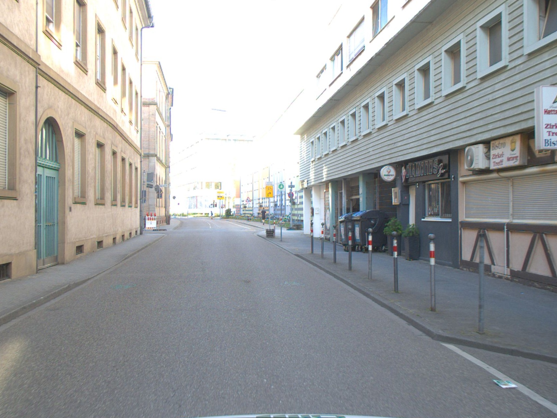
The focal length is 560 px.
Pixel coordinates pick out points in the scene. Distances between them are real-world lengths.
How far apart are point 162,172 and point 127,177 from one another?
90.5ft

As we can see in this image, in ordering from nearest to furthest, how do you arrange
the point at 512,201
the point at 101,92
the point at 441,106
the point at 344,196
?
the point at 512,201, the point at 441,106, the point at 101,92, the point at 344,196

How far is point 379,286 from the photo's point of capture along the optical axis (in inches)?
455

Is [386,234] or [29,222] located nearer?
[29,222]

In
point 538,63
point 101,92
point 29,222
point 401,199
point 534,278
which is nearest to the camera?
point 538,63

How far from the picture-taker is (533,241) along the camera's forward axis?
11156mm

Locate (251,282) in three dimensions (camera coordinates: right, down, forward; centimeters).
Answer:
(-60, 156, 1250)

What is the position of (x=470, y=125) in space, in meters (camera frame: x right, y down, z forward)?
(4.46, -1.85, 13.16)

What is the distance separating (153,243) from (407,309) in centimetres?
2012

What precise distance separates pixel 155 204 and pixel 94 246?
2816cm

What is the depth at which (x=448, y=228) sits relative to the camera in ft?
49.8

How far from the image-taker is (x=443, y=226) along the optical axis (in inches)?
604

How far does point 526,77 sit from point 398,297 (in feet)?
15.6

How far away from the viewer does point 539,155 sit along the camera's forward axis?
431 inches

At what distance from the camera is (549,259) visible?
10.6 metres

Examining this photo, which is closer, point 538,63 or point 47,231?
point 538,63

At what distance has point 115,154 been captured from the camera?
80.4 feet

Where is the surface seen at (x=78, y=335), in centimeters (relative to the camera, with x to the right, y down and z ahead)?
(-256, 153, 714)

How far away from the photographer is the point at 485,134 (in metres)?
12.4

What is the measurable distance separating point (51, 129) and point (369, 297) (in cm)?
1023

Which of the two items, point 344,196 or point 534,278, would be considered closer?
point 534,278

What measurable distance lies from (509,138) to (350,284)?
175 inches

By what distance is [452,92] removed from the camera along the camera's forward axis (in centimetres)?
1392
